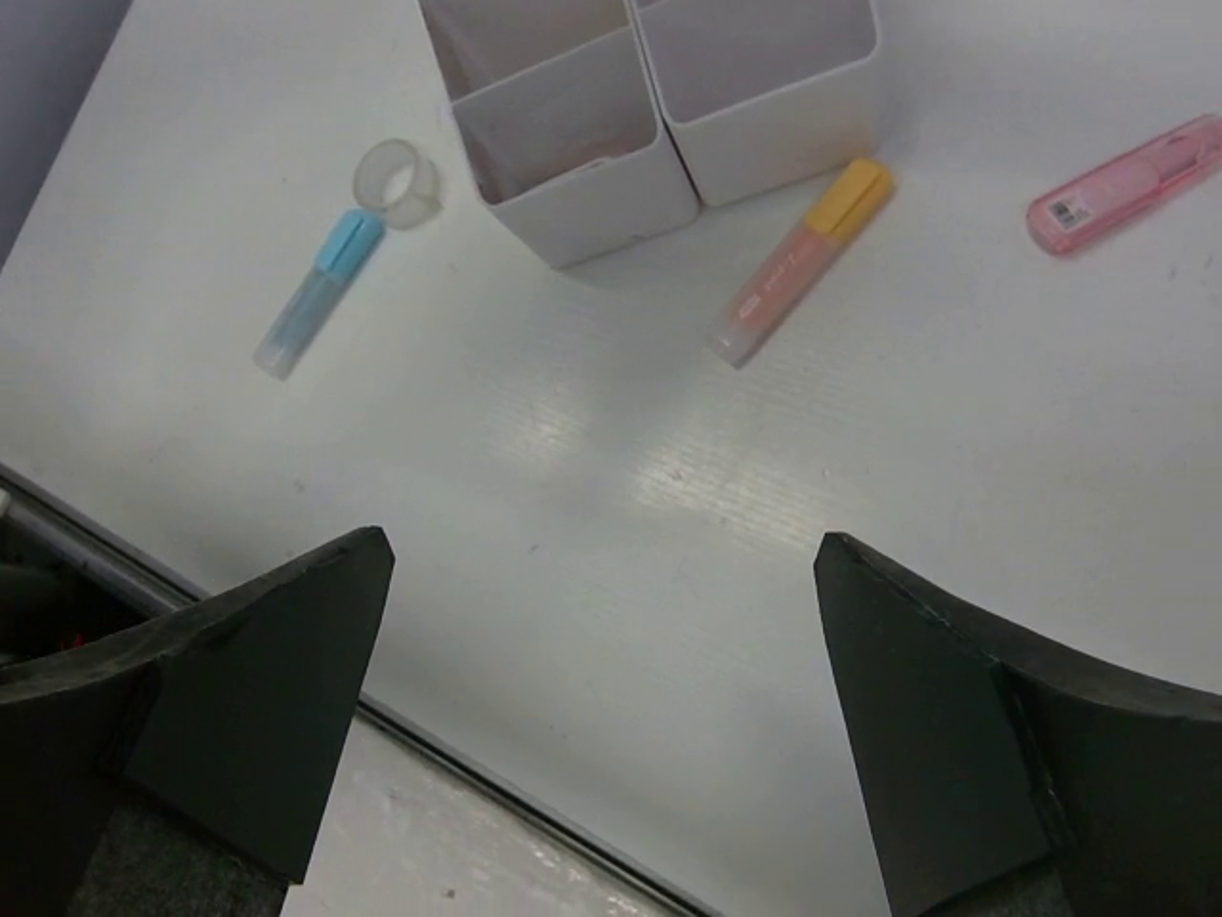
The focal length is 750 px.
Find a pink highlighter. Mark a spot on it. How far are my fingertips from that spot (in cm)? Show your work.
Where the fingertips would meet: at (598, 549), depth ≈ 14.9 cm
Pink highlighter: at (1121, 190), depth ≈ 31.3 cm
Ahead = object depth − fingertip depth = 31.3 − 14.9 = 16.4 cm
Right of the fingertips ≈ 21.5 cm
Down from the fingertips ≈ -13.0 cm
Total distance = √(ahead² + right² + down²) = √(16.4² + 21.5² + (-13.0)²) = 30.0 cm
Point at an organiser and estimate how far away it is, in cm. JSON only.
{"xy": [569, 151], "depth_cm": 38.8}
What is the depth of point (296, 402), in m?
0.464
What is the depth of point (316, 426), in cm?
45.5
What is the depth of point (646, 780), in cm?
34.1
